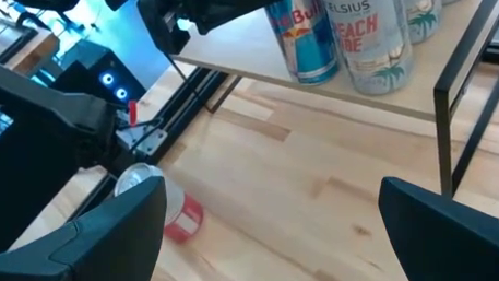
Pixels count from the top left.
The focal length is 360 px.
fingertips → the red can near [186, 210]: 38.6 centimetres.
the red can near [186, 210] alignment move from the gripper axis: Left 9.4 centimetres; down 20.4 centimetres.
